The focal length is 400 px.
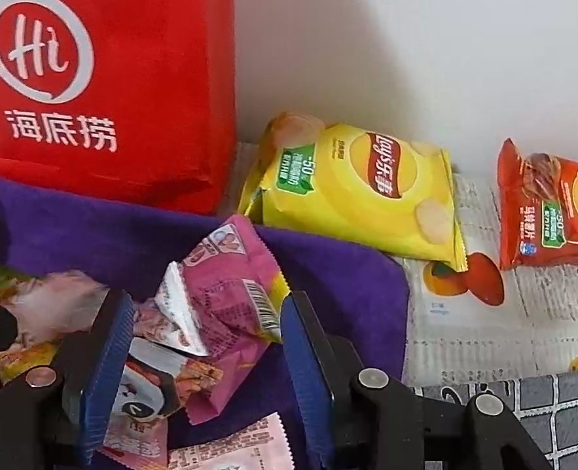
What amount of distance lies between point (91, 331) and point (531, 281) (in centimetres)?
36.8

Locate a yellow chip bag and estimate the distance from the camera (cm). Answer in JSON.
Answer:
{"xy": [363, 192], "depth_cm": 30.3}

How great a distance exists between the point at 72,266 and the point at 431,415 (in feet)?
0.887

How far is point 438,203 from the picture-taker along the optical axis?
1.040ft

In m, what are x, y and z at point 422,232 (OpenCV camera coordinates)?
(0.105, 0.000, 0.304)

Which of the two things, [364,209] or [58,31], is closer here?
[58,31]

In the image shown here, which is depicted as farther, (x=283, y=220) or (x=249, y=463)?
(x=283, y=220)

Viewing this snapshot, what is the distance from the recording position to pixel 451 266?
0.310 metres

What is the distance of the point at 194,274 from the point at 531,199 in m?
0.305

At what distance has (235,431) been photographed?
0.216m

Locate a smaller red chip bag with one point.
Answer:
[563,211]

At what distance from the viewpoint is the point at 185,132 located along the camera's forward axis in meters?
0.234

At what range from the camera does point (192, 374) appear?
0.189 m

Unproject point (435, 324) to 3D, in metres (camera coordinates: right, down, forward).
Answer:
(0.114, 0.068, 0.290)

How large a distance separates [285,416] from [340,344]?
0.502ft

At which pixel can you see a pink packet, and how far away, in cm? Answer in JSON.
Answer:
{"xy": [232, 296], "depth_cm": 21.2}

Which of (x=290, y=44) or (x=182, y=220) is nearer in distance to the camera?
(x=182, y=220)

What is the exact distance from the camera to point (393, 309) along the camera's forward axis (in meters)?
0.260

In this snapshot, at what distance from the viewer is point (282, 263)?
0.925 feet

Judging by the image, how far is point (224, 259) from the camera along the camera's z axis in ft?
0.764
